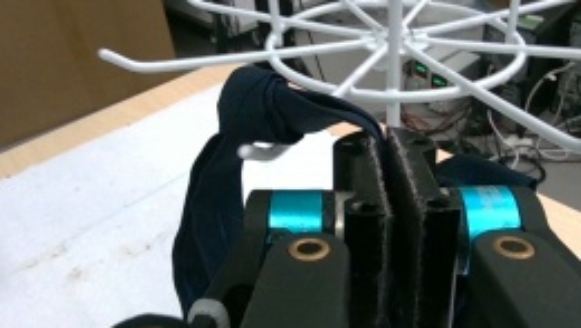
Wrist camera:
closest between the spot at (x=519, y=161) and the spot at (x=92, y=230) = spot at (x=92, y=230)
the spot at (x=441, y=224) distance from lens (meters) = 0.08
deeper object, the spot at (x=508, y=139) vs the spot at (x=36, y=83) = spot at (x=36, y=83)
the spot at (x=271, y=291) camera range (meters) = 0.06
measured depth of the spot at (x=83, y=103) (meters) = 1.89
